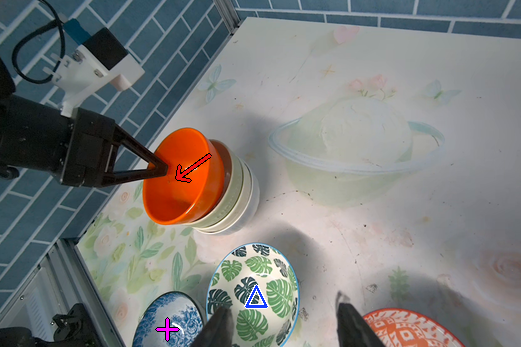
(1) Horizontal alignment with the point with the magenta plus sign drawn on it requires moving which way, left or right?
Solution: Pretty sure it's left.
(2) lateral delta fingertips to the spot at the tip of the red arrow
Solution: It's 147 mm left.
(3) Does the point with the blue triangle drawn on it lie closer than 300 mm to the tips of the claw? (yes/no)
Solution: Yes.
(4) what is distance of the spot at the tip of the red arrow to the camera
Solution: Around 300 mm.
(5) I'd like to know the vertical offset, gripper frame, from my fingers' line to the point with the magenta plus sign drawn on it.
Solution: About 221 mm down.
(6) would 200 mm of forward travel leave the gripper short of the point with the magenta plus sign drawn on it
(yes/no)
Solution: No.
